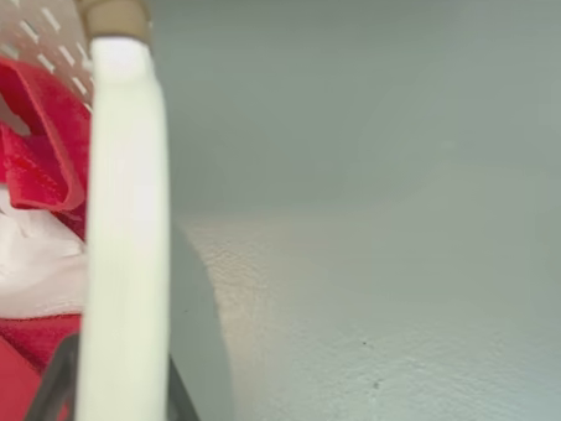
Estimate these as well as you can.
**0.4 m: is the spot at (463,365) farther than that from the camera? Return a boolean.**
false

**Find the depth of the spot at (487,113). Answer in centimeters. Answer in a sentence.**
From the viewpoint of this photo, the spot at (487,113) is 26.9 cm away.

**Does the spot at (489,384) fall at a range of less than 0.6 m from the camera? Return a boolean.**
true

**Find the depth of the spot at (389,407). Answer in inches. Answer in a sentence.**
The camera is separated from the spot at (389,407) by 9.2 in.

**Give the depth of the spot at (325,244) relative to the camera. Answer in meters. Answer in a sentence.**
In camera coordinates, the spot at (325,244) has a depth of 0.249 m.

